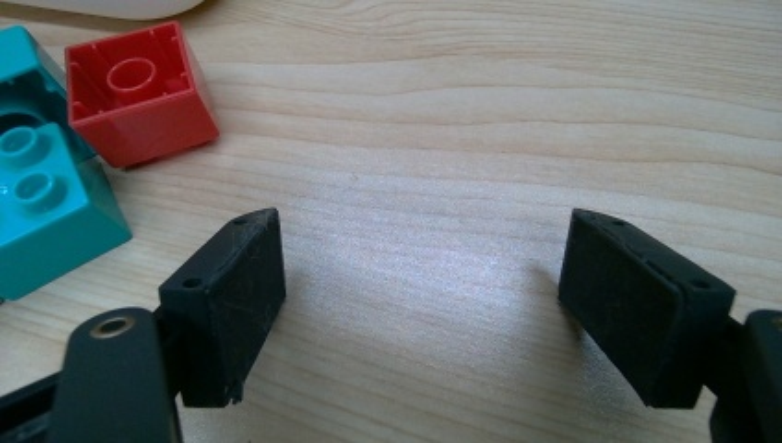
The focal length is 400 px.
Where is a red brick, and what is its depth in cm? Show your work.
Pixel: (139, 91)
Edge pixels: (118, 36), (153, 159)
Size in the image = √((153 - 118)² + (159 - 36)²) = 128 px
True size ≈ 3.6 cm
Depth = focal length · true size / size in the image = 400 · 3.6 / 128 = 11.2 cm
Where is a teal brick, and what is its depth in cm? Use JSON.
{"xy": [47, 209], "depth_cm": 9.1}
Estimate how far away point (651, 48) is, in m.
0.147
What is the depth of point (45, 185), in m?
0.095
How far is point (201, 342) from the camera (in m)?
0.062
